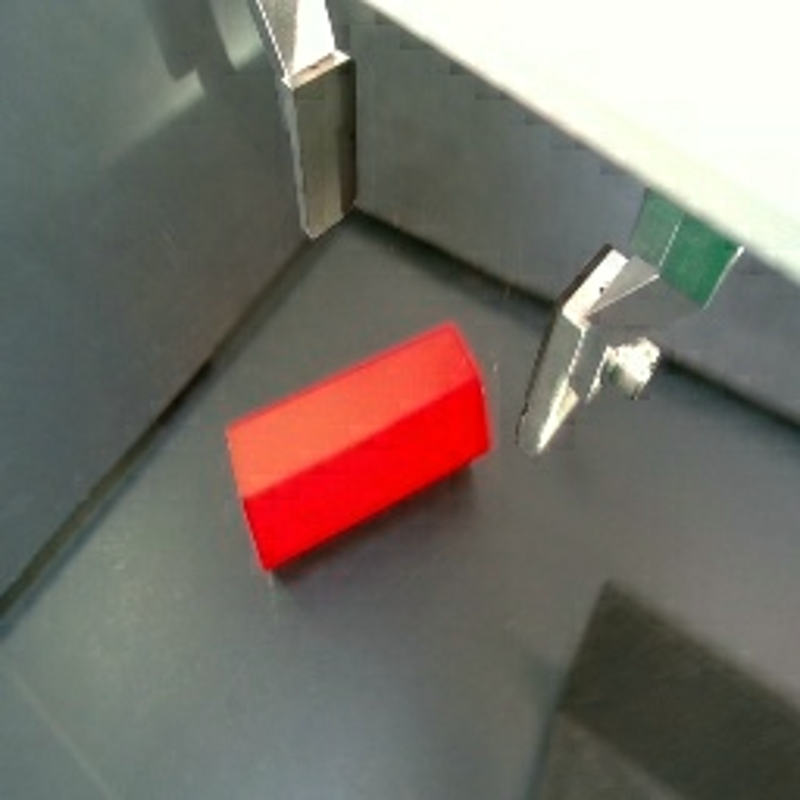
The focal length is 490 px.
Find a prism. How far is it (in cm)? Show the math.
Pixel: (357, 454)
Edge pixels: (240, 502), (484, 381)
Span in pixels = √((484 - 240)² + (502 - 381)²) = 272 px
Physical span ≈ 10.1 cm
Depth = focal length × physical span / span in pixels = 490 × 10.1 / 272 = 18.2 cm
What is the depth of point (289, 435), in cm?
18.9
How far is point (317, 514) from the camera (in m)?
0.189
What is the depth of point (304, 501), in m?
0.185
